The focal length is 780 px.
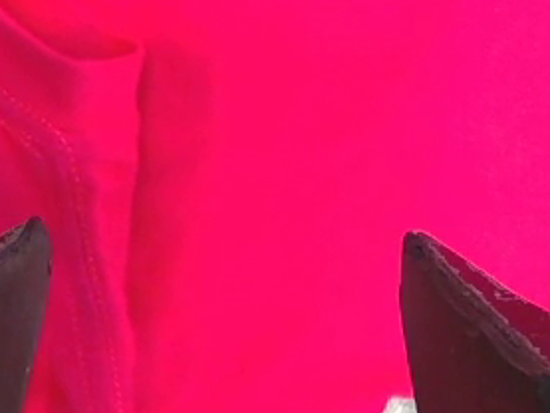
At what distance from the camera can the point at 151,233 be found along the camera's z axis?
25.6 cm

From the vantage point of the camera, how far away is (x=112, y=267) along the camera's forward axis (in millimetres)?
230

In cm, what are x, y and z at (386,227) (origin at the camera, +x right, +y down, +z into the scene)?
(4.2, 0.8, 29.8)

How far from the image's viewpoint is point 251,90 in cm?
26.0

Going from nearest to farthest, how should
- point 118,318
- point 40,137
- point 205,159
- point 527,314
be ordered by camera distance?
point 527,314 → point 40,137 → point 118,318 → point 205,159

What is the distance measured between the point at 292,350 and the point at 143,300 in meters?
0.064

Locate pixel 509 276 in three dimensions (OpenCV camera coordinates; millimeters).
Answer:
(99, 29, 334)

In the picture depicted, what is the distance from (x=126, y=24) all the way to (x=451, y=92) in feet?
0.424

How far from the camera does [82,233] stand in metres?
0.214

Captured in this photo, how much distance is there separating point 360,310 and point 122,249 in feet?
0.333

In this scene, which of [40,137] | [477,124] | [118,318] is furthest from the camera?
[477,124]

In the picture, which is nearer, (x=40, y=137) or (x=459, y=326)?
(x=459, y=326)

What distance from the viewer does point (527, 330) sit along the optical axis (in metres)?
0.097

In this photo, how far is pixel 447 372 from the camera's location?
115mm

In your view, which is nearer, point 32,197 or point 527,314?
point 527,314

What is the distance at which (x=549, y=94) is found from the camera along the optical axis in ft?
1.040

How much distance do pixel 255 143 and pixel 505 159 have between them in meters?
0.112

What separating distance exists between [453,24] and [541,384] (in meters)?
0.229

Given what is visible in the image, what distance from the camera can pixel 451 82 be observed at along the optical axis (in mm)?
295

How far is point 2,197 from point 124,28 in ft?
0.206

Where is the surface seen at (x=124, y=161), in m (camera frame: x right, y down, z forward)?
(-0.045, -0.013, 0.229)

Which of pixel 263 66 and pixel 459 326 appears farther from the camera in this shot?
pixel 263 66

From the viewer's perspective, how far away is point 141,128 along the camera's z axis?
0.807 ft
